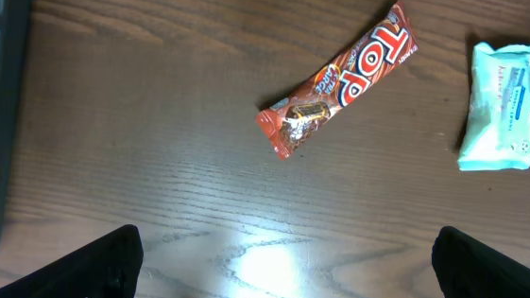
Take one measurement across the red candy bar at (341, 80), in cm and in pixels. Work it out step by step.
Actual span ≈ 17.0 cm
Edges: (269, 138), (410, 25)
Apparent span = √((410 − 269)² + (138 − 25)²) = 181 px
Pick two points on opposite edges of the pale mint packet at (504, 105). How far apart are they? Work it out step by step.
Actual span ≈ 12.7 cm
Edges: (495, 169), (513, 45)
Apparent span = √((513 − 495)² + (169 − 45)²) = 125 px
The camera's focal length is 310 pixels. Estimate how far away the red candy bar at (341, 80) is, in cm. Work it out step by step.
Distance = focal length × actual span ÷ apparent span = 310 × 17.0 ÷ 181 = 29.1 cm
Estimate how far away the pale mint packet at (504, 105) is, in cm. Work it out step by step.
Distance = focal length × actual span ÷ apparent span = 310 × 12.7 ÷ 125 = 31.5 cm
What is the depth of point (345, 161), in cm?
31.8
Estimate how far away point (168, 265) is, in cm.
31.6
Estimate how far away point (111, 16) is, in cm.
27.7
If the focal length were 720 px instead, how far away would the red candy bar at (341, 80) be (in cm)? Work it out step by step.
Distance = focal length × actual span ÷ apparent span = 720 × 17.0 ÷ 181 = 67.6 cm
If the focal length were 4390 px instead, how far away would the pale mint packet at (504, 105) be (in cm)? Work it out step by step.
Distance = focal length × actual span ÷ apparent span = 4390 × 12.7 ÷ 125 = 446.0 cm
